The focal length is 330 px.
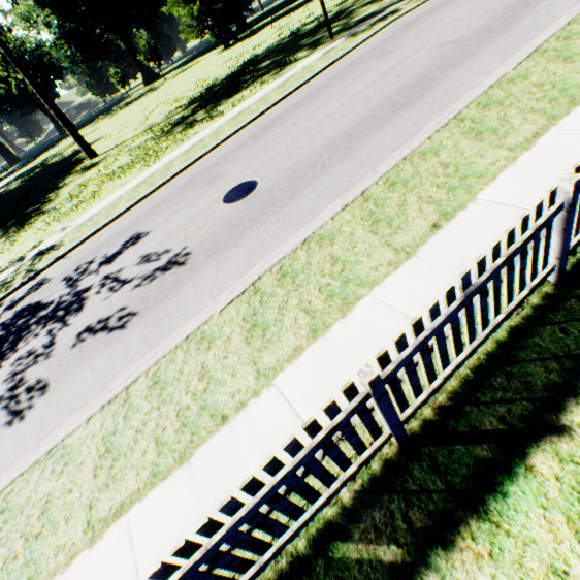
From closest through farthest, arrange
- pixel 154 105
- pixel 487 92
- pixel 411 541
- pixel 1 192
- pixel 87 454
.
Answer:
pixel 411 541, pixel 87 454, pixel 487 92, pixel 154 105, pixel 1 192

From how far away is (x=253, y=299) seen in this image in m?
5.53

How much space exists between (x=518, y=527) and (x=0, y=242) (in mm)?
25188

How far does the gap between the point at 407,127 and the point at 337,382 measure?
21.2ft

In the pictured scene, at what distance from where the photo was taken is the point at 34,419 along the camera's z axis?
19.6 feet

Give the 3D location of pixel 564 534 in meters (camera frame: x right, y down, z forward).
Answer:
(1.97, 1.76, 2.48)

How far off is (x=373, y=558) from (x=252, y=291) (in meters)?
3.88

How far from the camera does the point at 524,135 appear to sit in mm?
5524

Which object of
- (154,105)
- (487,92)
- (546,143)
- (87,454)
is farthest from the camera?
(154,105)

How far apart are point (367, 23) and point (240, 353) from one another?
19190mm

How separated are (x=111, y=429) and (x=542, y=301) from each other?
583 cm

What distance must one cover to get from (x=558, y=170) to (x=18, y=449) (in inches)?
377

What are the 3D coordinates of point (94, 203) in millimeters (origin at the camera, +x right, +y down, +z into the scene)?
(-9349, -4128, 15404)

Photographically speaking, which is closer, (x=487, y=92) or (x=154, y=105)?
(x=487, y=92)

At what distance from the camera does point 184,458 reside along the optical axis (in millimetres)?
4026

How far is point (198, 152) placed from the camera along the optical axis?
13401mm

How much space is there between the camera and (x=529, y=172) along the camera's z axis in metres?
4.91

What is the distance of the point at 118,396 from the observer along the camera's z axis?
208 inches

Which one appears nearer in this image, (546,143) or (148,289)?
(546,143)

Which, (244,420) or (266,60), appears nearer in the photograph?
(244,420)

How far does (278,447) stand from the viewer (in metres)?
3.66

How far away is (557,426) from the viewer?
2902 mm

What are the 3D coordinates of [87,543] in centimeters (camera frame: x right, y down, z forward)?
(-235, 292, 379)
